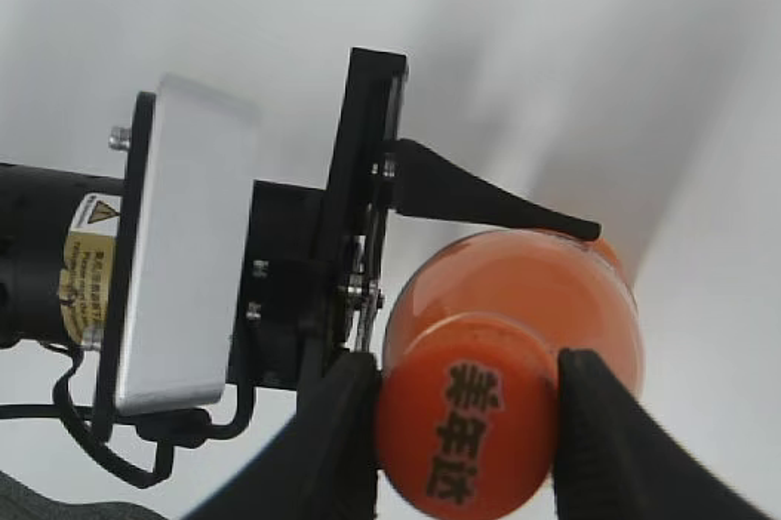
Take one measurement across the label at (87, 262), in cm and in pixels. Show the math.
True size ~ 4.6 cm
Endpoints: (76, 342), (97, 193)
Size in pixels = sqrt((97 - 76)**2 + (342 - 193)**2) = 150 px
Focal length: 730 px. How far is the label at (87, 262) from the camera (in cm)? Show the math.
Depth = focal length * true size / size in pixels = 730 * 4.6 / 150 = 22.4 cm
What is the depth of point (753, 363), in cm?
32.6
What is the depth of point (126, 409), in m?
0.156
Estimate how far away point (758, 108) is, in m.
0.321
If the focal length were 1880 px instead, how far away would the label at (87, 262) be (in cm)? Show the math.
Depth = focal length * true size / size in pixels = 1880 * 4.6 / 150 = 57.7 cm
